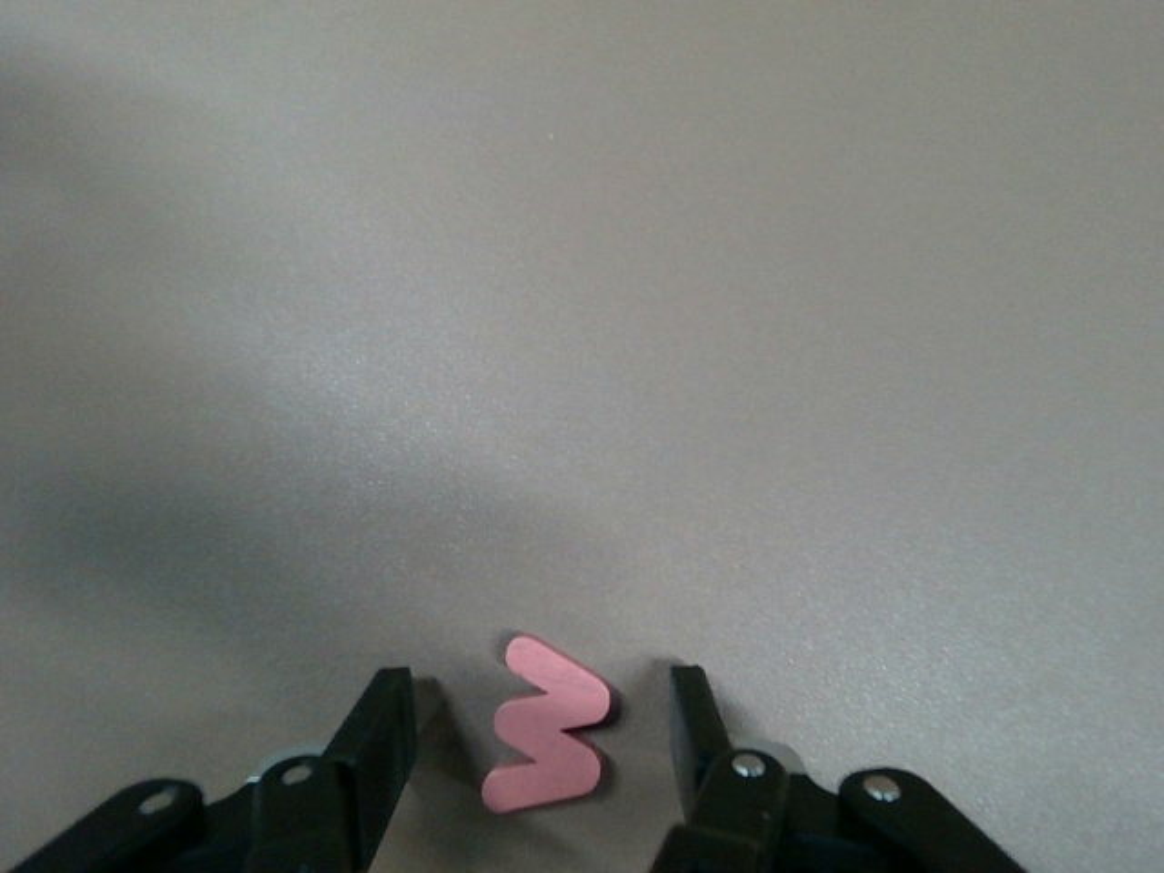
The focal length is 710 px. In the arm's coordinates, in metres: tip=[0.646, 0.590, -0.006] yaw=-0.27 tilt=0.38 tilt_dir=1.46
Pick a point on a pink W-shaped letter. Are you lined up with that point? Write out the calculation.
Pink W-shaped letter: at (546, 750)
Where the gripper would land: (539, 695)
Offset right in the image ≈ 0.003 m
Offset up in the image ≈ -0.011 m
Image right, in the arm's axes = (cos(yaw), sin(yaw)) = (cos(-0.27), sin(-0.27)) = (0.964, -0.267)
Image up, in the arm's axes = (-sin(yaw), cos(yaw)) = (0.267, 0.964)
Move = offset right × image right + offset up × image up = 0.003 × (0.964, -0.267) + (-0.011) × (0.267, 0.964) = (0.000, -0.011) m
New position = tip + move = (0.646, 0.590) + (0.000, -0.011) = (0.646, 0.579) m
Length of the move = √(0.000² + (-0.011)²) = 0.011 m
Lined up (within 0.02 m)? 0.011 < 0.02, so yes
